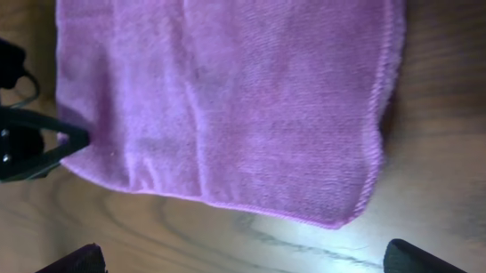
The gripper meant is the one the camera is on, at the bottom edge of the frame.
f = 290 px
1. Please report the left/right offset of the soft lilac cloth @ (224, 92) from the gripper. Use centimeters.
That's 1.1 cm left.
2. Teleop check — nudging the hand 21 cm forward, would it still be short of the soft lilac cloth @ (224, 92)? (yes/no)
no
